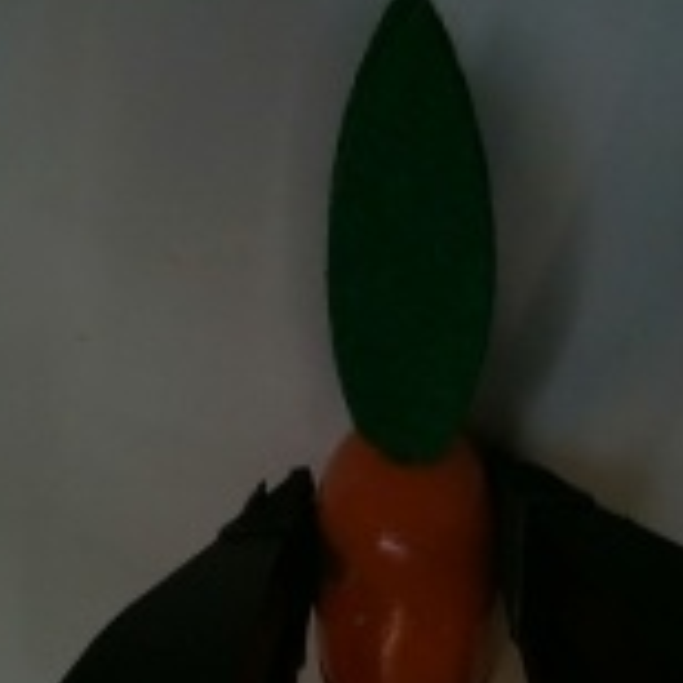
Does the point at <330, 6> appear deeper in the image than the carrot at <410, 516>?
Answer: Yep.
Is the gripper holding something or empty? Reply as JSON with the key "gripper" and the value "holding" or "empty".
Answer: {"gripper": "holding"}
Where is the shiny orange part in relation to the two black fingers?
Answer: Between them
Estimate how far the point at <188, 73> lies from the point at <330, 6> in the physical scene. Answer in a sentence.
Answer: The point at <330, 6> and the point at <188, 73> are 1.4 inches apart.
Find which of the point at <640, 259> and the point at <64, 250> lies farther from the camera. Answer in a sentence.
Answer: Of the point at <640, 259> and the point at <64, 250>, the more distant from the viewpoint is the point at <64, 250>.
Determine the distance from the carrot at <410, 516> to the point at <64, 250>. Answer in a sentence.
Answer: distance from the carrot at <410, 516> to the point at <64, 250> is roughly 4.4 inches
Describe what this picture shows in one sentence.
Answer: A dim close-up shows what looks like a toy carrot, with a shiny orange body and a flat green leaf, held between two black gripper fingers in front of a plain pale surface.
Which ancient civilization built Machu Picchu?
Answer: The Inca
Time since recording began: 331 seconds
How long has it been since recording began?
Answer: It has been 331 seconds since recording began.
